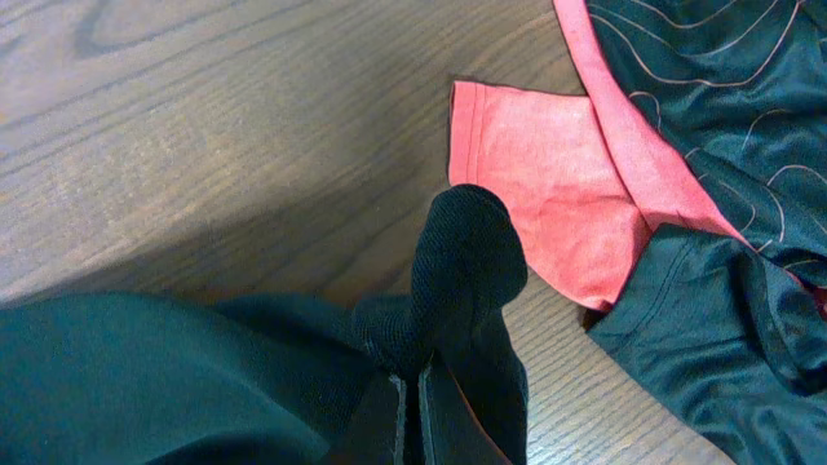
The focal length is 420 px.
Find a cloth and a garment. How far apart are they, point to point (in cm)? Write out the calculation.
Cloth: at (721, 350), depth ≈ 20.5 cm
Garment: at (265, 379), depth ≈ 21.1 cm
Difference in the image plane ≈ 22.7 cm
Depth difference = 21.1 − 20.5 = 0.6 cm
Distance = √(difference in the image plane² + depth difference²) = √(22.7² + 0.6²) = 22.7 cm
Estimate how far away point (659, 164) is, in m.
0.23
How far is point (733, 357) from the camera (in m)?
0.20
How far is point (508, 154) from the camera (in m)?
0.24
